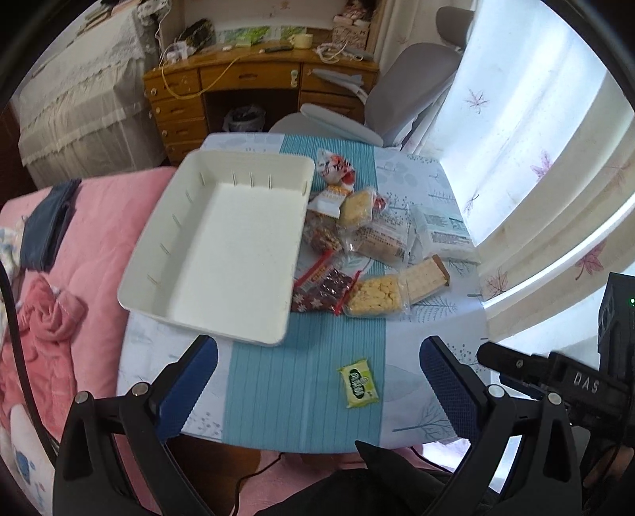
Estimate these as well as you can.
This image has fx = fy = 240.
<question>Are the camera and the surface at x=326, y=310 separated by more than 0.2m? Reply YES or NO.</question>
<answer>YES</answer>
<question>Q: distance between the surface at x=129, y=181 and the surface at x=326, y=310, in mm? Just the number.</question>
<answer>817</answer>
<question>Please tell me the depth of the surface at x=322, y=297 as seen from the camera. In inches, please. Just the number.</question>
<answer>15.5</answer>
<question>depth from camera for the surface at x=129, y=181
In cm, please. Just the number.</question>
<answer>64.3</answer>
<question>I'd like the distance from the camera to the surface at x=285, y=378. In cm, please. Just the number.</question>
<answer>35.6</answer>
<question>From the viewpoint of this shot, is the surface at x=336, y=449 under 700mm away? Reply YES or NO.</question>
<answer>YES</answer>
